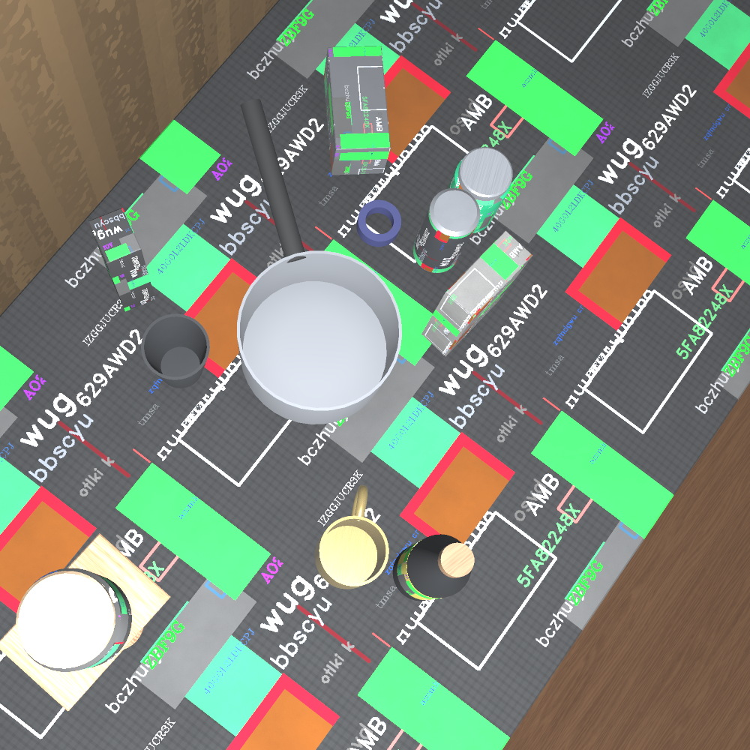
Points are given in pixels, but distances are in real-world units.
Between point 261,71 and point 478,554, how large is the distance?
0.61 metres

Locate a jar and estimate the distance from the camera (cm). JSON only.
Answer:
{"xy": [484, 181], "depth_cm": 123.5}

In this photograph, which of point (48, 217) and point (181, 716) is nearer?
point (181, 716)

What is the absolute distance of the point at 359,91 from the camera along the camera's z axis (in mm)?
1288

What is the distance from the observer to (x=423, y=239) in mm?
1262

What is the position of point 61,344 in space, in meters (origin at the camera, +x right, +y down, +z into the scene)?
(-0.340, -0.033, 1.269)

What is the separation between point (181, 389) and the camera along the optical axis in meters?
1.27

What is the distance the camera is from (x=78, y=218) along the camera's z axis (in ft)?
6.85

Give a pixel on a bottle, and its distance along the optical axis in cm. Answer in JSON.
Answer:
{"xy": [433, 568], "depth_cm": 107.4}

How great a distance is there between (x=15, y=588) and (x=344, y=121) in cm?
60.4

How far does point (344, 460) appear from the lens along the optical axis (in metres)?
1.27

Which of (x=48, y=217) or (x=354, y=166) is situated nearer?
(x=354, y=166)

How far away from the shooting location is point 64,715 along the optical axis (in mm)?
1189

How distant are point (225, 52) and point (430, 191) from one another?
985 millimetres

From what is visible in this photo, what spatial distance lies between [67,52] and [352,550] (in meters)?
0.84

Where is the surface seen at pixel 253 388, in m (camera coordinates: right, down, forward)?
(-0.129, 0.014, 1.245)

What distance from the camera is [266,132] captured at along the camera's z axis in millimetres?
1221

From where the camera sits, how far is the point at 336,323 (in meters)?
1.30

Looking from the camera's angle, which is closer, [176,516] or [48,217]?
[176,516]
